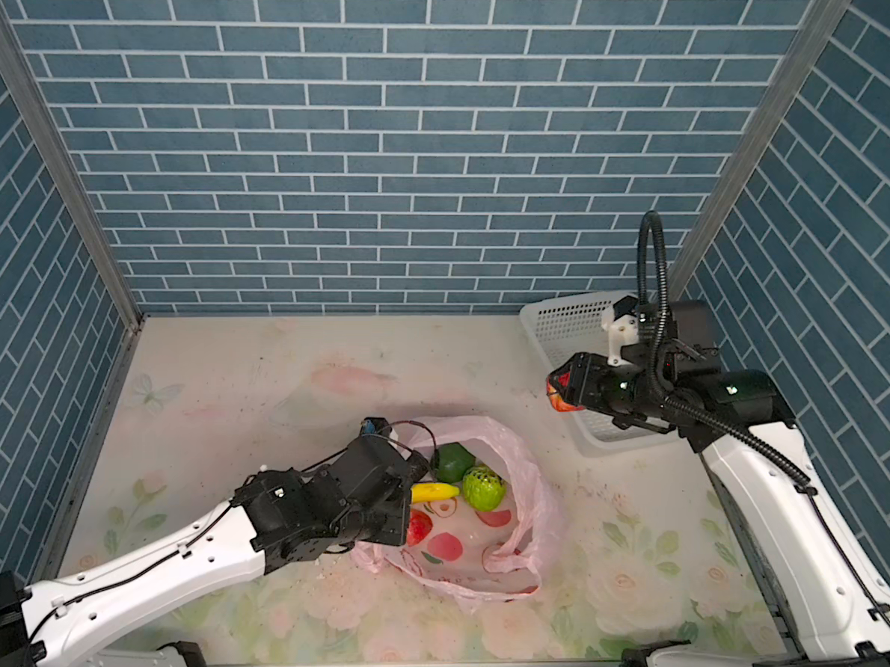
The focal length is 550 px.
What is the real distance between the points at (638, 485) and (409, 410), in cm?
43.7
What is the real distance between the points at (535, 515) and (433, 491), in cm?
22.8
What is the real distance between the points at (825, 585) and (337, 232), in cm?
91.7
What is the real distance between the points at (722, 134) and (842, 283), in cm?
34.4
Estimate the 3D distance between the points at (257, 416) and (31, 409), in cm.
37.8
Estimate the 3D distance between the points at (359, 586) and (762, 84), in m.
1.037
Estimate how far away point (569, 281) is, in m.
1.204
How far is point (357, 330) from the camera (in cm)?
123.4
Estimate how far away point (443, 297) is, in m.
1.250
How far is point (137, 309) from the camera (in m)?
1.260
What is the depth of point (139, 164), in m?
0.997
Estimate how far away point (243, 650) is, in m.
0.805
